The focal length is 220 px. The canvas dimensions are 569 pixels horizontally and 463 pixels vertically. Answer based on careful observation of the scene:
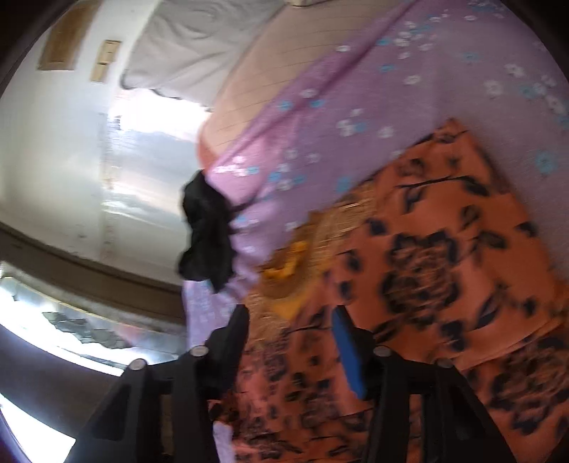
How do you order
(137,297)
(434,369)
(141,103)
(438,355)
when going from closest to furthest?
(434,369) < (438,355) < (141,103) < (137,297)

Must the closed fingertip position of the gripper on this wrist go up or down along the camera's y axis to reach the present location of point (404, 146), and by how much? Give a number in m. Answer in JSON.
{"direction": "up", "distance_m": 0.149}

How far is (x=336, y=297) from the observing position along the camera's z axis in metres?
0.20

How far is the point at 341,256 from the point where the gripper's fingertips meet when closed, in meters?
0.10

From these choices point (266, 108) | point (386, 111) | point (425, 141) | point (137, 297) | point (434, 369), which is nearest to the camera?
point (434, 369)

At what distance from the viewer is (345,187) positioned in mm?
258

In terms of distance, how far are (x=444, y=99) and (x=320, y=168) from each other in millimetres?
209

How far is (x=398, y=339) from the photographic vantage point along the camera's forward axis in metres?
0.14

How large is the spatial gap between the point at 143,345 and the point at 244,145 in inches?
41.12

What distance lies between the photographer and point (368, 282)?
0.586 ft

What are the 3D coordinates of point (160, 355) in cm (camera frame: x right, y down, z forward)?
(-64.9, 53.7, 88.2)

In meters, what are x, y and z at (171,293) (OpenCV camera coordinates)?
(-0.681, 0.251, 1.135)

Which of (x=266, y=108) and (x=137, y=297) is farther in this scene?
(x=137, y=297)

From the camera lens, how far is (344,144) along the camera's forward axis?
0.913 feet

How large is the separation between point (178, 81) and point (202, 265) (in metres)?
0.53

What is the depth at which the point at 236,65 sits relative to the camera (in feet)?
1.29

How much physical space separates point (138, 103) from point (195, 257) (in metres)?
0.60

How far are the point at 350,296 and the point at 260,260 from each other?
0.23m

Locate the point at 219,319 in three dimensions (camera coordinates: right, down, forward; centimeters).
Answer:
(-16.1, 16.2, 48.2)

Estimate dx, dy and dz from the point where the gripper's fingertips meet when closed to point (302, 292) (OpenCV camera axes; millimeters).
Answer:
(16, 12, 122)

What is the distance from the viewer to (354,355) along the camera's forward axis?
0.257ft

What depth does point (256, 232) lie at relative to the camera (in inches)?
16.99

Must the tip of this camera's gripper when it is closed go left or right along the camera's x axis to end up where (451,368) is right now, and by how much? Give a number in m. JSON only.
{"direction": "right", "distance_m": 0.063}

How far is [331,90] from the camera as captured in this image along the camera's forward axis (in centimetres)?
32.4

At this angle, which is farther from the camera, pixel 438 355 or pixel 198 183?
pixel 198 183

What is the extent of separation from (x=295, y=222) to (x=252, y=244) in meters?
0.13
